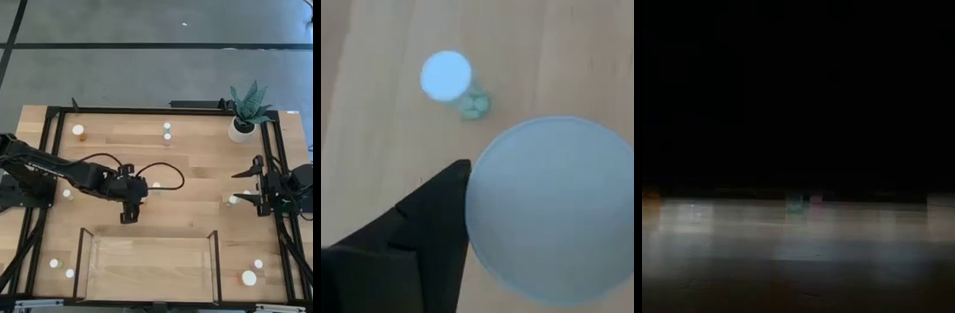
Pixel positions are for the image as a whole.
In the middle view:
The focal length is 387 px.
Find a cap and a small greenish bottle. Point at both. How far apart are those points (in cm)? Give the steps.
Cap: at (559, 209), depth ~ 9.1 cm
Small greenish bottle: at (452, 82), depth ~ 19.6 cm
Gap across the image ~ 5.9 cm
Depth gap = 19.6 - 9.1 = 10.5 cm
Distance = sqrt(gap across the image**2 + depth gap**2) = sqrt(5.9**2 + 10.5**2) = 12.0 cm
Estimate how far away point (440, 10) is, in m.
0.271
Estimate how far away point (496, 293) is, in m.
0.230
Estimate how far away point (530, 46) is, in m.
0.259
